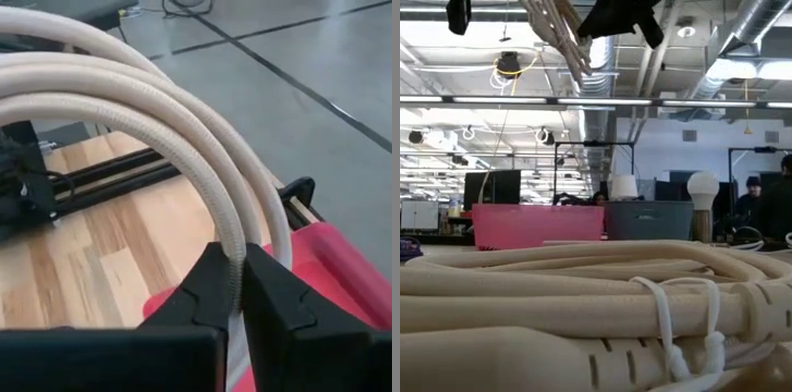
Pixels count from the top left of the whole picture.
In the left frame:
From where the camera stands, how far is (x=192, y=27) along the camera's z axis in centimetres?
357.7

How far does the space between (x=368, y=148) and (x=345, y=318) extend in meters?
2.329

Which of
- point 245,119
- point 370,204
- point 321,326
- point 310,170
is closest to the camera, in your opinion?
point 321,326

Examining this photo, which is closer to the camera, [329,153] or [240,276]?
[240,276]

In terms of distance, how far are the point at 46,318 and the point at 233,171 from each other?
42.5 cm

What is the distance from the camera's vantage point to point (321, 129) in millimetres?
2284

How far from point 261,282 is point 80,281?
17.47 inches

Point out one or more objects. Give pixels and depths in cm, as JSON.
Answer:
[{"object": "pink bin", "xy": [343, 284], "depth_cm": 45.3}]

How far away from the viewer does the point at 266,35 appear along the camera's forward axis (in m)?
3.380

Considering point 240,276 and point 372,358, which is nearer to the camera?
point 372,358

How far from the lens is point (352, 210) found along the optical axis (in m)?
1.783

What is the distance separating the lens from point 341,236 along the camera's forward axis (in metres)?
0.437

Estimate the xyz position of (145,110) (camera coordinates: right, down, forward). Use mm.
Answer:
(-13, -22, 94)

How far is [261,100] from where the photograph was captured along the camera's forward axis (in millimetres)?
2544

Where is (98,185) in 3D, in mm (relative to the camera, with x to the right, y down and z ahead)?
(-161, -17, 592)

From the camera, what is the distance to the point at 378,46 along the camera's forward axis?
10.297ft

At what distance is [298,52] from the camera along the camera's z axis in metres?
3.097

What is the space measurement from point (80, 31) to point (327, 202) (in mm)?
1875
